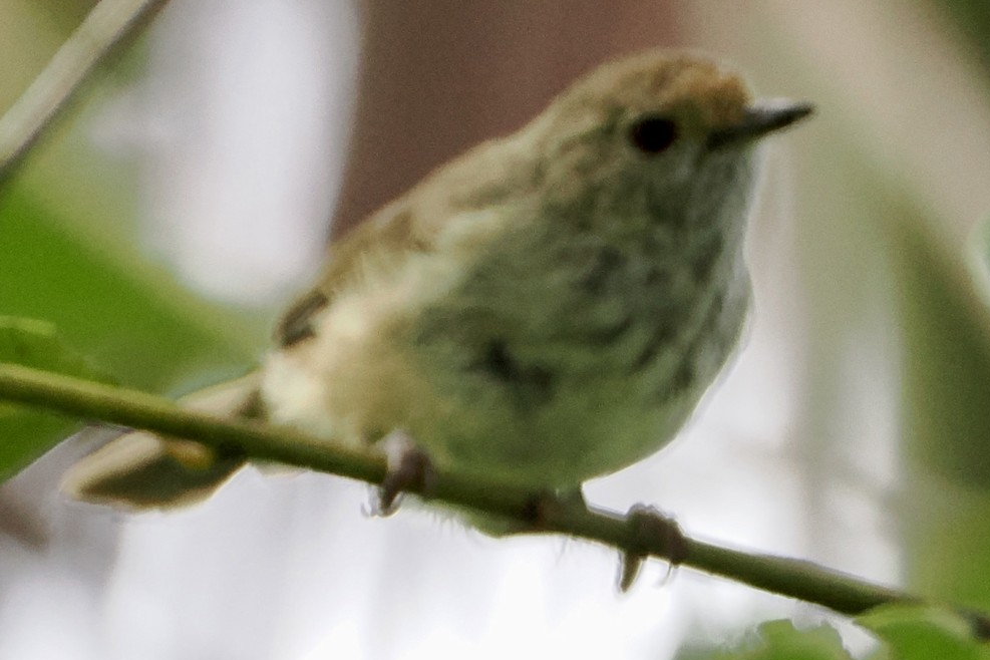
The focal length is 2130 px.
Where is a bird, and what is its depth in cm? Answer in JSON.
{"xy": [514, 297], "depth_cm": 21.5}
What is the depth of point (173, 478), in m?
0.25
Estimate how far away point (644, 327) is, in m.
0.21
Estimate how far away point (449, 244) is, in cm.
22.5
